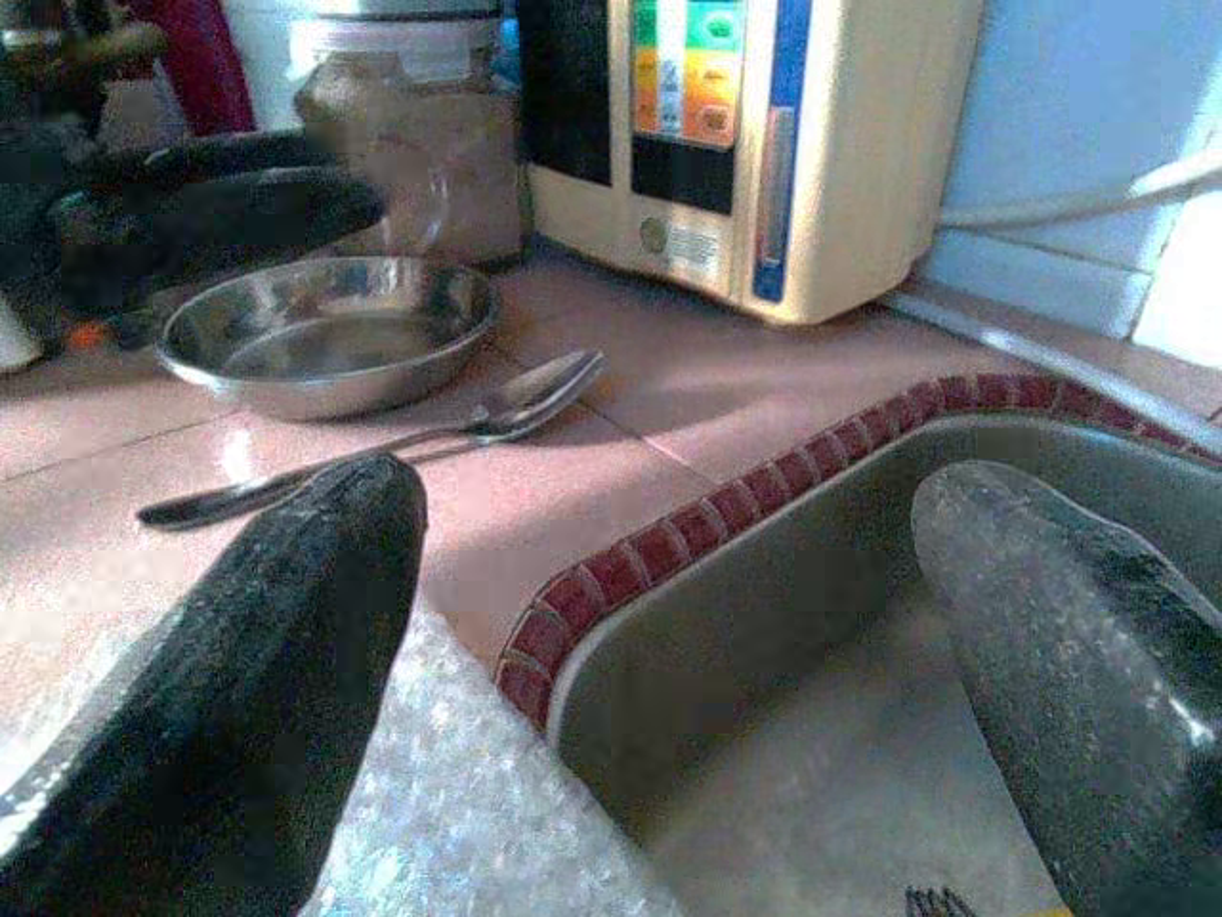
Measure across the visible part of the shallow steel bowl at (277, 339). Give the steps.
True span ~ 15.1 cm
Edge pixels: (157, 344), (487, 332)
Span in pixels = sqrt((487 - 157)**2 + (344 - 332)**2) = 330 px
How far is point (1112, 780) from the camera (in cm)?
6.4
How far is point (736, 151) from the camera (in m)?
0.36
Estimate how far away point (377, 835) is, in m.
0.16
